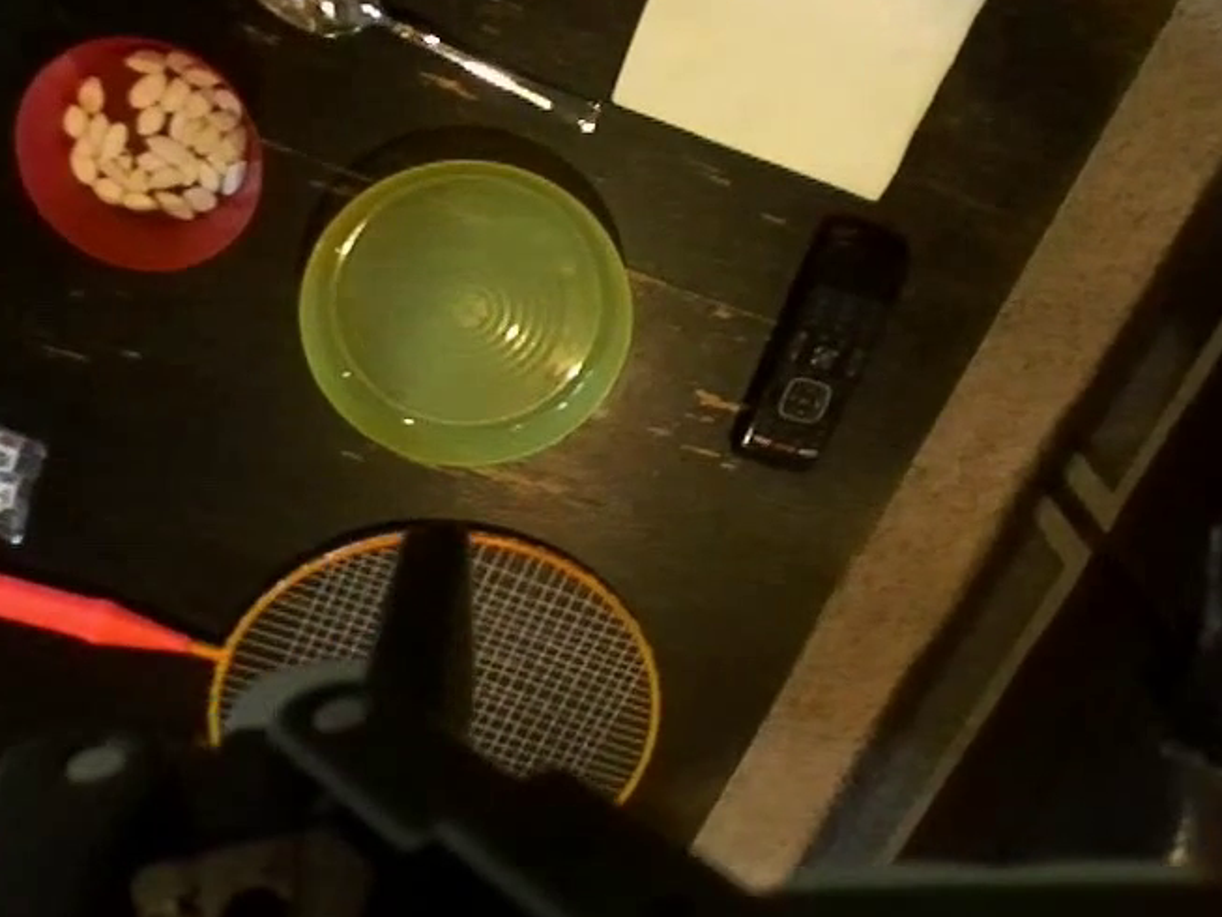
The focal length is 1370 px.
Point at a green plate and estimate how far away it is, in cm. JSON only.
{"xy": [465, 283], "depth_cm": 77.8}
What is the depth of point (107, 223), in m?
0.745
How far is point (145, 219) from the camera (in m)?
0.746
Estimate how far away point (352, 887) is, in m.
0.115
